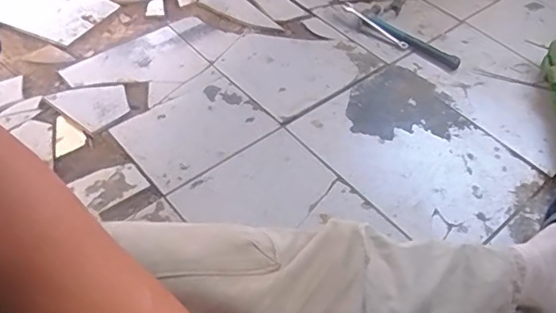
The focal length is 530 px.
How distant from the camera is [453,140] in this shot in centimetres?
99.4

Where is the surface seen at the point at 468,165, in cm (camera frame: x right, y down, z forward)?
(35.3, 1.6, 95.4)

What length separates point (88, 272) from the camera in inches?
12.78

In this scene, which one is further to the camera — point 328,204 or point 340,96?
point 340,96

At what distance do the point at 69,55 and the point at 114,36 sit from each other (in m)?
0.110

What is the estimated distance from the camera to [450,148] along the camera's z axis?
3.206 feet

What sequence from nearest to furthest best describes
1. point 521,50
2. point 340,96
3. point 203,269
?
1. point 203,269
2. point 340,96
3. point 521,50

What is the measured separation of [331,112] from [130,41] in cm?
47.0

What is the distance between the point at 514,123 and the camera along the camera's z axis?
3.317 feet

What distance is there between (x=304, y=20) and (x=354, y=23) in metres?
0.118

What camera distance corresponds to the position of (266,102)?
1.040 meters

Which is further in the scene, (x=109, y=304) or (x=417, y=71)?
(x=417, y=71)

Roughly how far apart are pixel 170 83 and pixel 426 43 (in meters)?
0.576

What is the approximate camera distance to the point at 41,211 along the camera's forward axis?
309mm

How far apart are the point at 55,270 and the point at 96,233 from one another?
31 mm

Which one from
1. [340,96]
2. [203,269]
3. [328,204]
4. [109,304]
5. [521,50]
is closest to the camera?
[109,304]

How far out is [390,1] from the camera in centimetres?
128.0

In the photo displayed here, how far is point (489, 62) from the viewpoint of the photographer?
114.1 cm

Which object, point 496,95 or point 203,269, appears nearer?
point 203,269

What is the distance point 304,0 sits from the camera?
50.39 inches

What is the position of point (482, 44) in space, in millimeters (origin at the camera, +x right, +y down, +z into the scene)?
(482, -263, 1192)

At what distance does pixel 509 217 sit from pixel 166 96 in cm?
67.2

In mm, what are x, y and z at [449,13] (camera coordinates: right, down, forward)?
(427, -358, 1264)
